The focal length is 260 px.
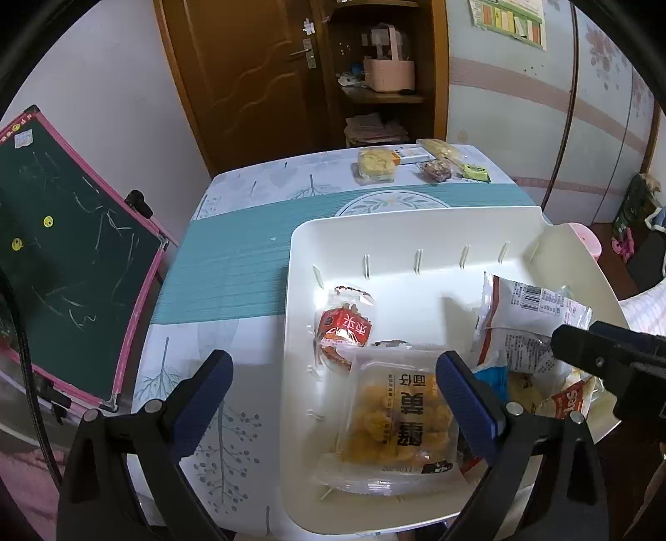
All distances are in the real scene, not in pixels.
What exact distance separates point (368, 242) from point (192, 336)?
23.3 cm

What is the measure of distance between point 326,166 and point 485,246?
352mm

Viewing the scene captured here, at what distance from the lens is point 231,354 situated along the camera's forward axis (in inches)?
10.03

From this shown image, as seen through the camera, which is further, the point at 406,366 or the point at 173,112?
the point at 173,112

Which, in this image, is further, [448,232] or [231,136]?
[231,136]

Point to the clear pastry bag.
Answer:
(399, 420)

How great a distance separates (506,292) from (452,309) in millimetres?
76

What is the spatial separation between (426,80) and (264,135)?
1016 mm

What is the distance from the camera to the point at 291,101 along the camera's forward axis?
3.896ft

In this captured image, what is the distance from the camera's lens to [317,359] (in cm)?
22.9

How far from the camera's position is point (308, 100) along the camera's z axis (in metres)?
1.189

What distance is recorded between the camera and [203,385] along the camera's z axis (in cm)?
7.8

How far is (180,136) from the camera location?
3.644 ft

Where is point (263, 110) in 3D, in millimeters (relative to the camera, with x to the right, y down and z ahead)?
(-393, -998, 1211)

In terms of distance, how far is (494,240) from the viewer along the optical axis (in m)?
0.253

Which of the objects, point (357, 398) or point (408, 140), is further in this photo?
point (408, 140)

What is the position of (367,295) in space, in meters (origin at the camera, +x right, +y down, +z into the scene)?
(0.039, 0.014, 0.273)

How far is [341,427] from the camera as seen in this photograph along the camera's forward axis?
16.1 cm
